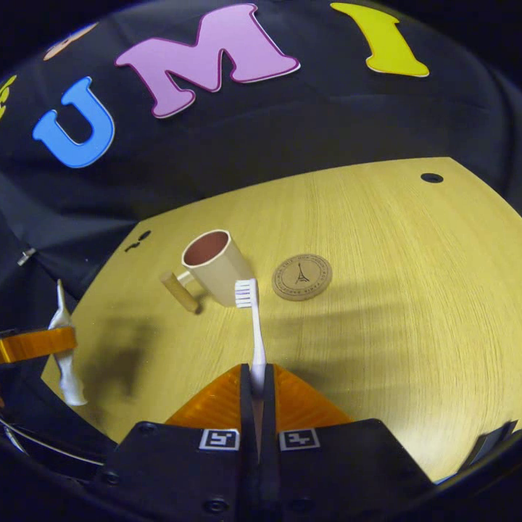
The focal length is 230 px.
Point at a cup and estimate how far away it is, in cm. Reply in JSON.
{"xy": [215, 265], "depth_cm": 27.7}
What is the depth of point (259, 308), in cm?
31.2
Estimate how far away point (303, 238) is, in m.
0.384
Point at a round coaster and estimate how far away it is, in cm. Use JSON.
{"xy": [302, 274], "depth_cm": 32.4}
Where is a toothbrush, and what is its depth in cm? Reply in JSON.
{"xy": [244, 287], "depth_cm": 18.0}
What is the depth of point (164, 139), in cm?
48.1
